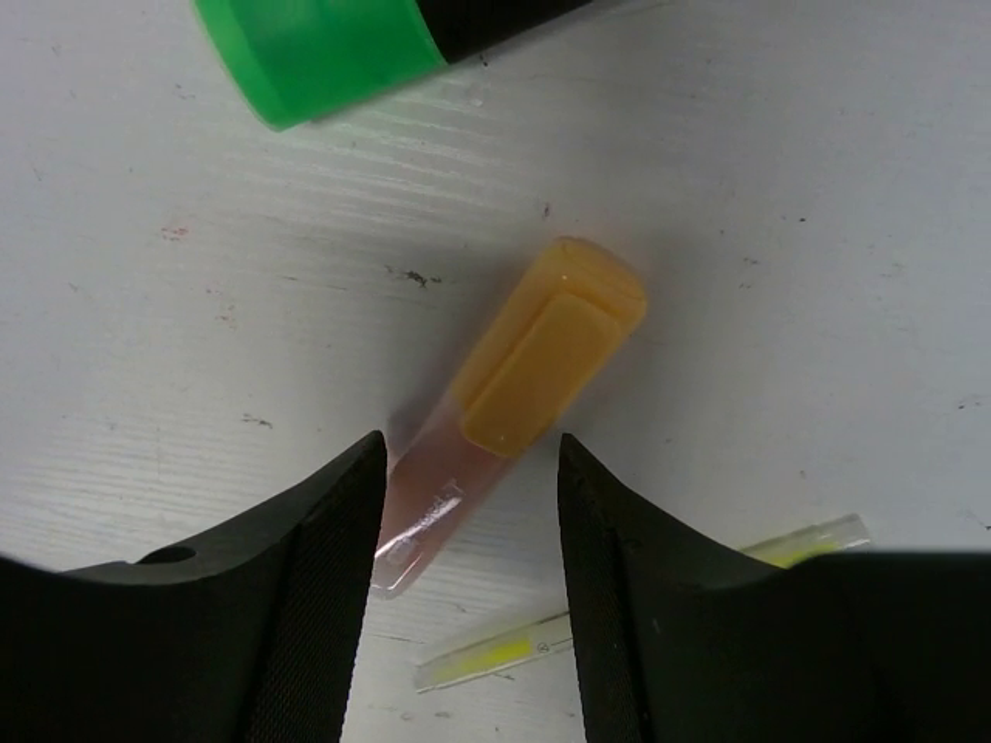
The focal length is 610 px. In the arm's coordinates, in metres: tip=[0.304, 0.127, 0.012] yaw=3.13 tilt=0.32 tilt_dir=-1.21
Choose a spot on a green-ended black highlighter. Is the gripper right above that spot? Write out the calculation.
Green-ended black highlighter: pixel (304, 58)
Going straight down, the gripper lands at: (470, 448)
Gap right in the picture ≈ -0.021 m
Gap up in the picture ≈ 0.087 m
Picture right, in the arm's axes = (cos(yaw), sin(yaw)) = (cos(3.13), sin(3.13)) = (-1.000, 0.012)
Picture up, in the arm's axes = (-sin(yaw), cos(yaw)) = (-0.012, -1.000)
Move = gap right × picture right + gap up × picture up = -0.021 × (-1.000, 0.012) + 0.087 × (-0.012, -1.000) = (0.020, -0.087) m
Goal = tip + move = (0.304, 0.127) + (0.020, -0.087) = (0.324, 0.040) m
Length of the move = √(0.020² + (-0.087)²) = 0.089 m
Lined up (within 0.02 m)? 0.089 ≥ 0.02, so no
